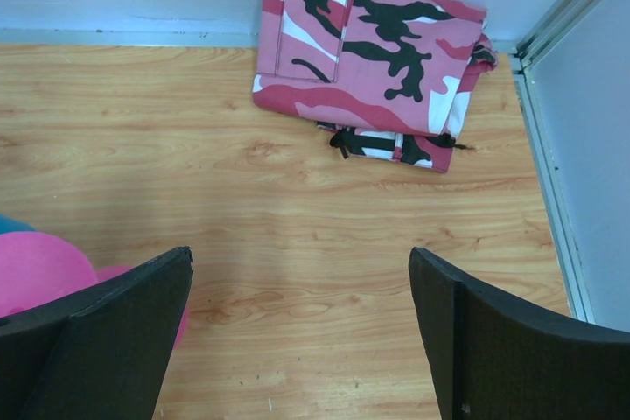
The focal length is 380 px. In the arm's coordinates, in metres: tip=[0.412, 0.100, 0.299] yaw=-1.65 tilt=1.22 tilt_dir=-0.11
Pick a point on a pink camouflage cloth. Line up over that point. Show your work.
Pink camouflage cloth: at (362, 63)
Where the gripper would land: (284, 312)
Gap right in the image ≈ 0.078 m
Gap up in the image ≈ 0.267 m
Image right, in the arm's axes = (cos(yaw), sin(yaw)) = (cos(-1.65), sin(-1.65)) = (-0.079, -0.997)
Image up, in the arm's axes = (-sin(yaw), cos(yaw)) = (0.997, -0.079)
Move = gap right * image right + gap up * image up = 0.078 * (-0.079, -0.997) + 0.267 * (0.997, -0.079) = (0.260, -0.099) m
Goal = tip + move = (0.412, 0.100) + (0.260, -0.099) = (0.672, 0.001) m
Length of the move = sqrt(0.260^2 + (-0.099)^2) = 0.278 m
Lined up before moving (within 0.02 m)? 0.278 >= 0.02, so no
